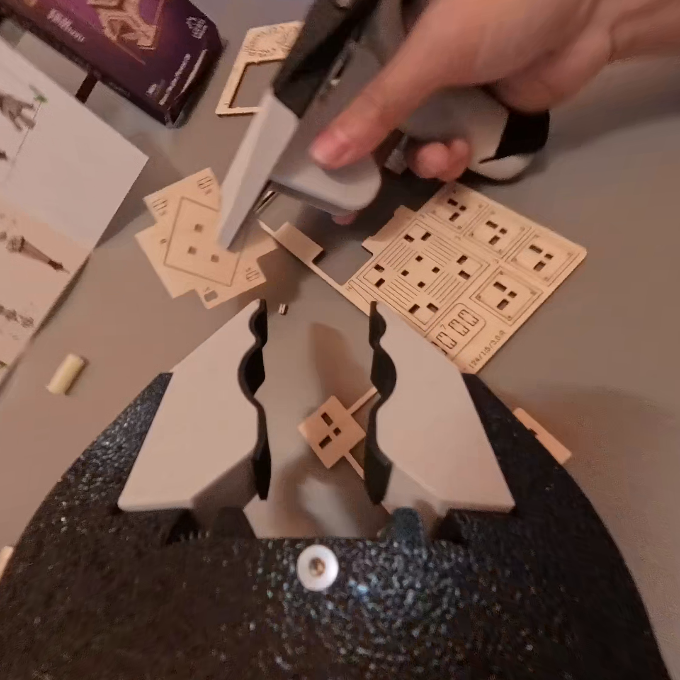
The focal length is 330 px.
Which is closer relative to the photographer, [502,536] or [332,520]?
[502,536]

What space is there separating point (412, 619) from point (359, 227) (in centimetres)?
18.4

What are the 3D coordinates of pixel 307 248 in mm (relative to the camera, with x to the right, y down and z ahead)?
(-21, -55, 198)

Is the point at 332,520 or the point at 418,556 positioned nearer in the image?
the point at 418,556

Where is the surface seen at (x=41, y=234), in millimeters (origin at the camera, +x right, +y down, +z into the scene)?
(-212, -75, 222)

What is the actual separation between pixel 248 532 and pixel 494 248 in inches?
6.68

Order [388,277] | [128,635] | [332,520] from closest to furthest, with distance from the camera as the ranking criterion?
[128,635]
[332,520]
[388,277]

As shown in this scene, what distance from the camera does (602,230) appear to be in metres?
0.17

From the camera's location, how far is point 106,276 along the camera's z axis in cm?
23.1

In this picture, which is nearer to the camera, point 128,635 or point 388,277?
point 128,635

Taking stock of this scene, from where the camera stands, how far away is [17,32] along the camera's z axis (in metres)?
0.38

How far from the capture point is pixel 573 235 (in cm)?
17.1

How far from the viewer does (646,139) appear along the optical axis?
0.18 metres

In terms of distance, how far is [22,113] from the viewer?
0.19m

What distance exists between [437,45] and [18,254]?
27.6 cm

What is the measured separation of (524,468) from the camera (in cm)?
7.2

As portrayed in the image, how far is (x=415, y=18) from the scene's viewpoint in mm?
142

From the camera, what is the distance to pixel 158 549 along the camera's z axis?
54 mm

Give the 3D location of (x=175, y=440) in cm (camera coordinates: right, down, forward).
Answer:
(-3.7, 2.2, 7.2)

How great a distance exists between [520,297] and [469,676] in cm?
15.4

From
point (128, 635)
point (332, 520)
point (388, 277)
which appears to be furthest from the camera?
point (388, 277)

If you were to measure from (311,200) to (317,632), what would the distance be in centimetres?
17.0

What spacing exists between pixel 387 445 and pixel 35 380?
10.41 inches
